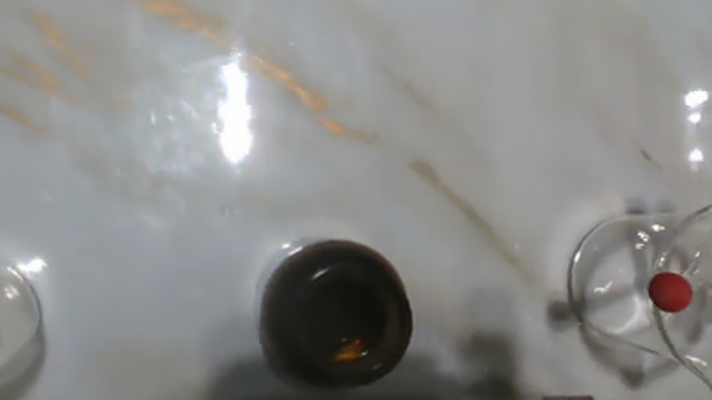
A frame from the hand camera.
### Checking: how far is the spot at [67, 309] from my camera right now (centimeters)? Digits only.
34.7

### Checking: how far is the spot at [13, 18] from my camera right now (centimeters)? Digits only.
35.0

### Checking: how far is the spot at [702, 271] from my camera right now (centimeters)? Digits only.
37.8

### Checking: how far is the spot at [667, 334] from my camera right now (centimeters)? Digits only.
37.7

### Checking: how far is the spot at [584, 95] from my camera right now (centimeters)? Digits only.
38.6

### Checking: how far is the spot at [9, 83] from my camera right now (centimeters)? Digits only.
34.8

